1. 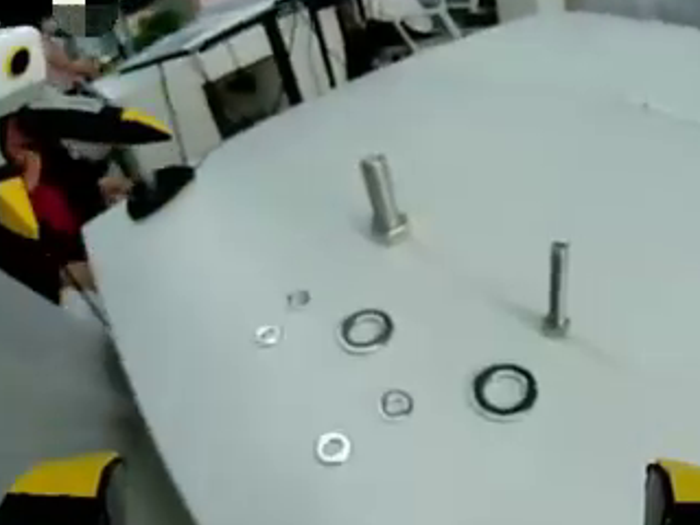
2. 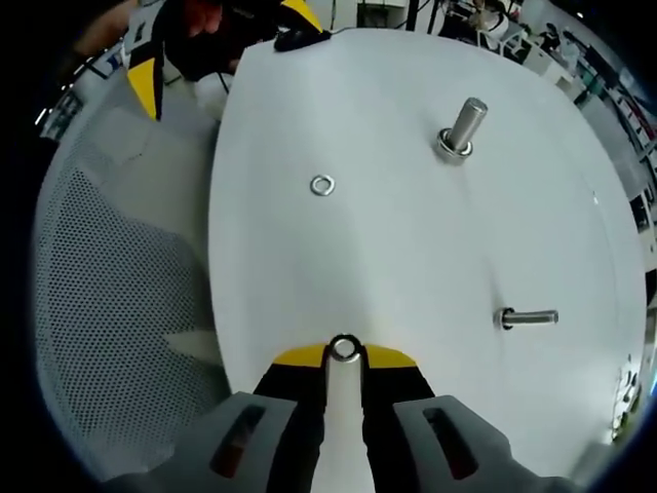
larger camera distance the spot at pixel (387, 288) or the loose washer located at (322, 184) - the loose washer located at (322, 184)
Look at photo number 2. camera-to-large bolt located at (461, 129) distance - 13.3 centimeters
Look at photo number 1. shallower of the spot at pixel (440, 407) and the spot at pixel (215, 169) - the spot at pixel (440, 407)
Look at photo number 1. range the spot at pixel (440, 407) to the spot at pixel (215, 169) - 57.8 centimeters
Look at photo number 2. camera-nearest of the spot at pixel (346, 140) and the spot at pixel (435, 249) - the spot at pixel (435, 249)
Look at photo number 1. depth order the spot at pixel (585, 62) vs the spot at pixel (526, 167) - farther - the spot at pixel (585, 62)
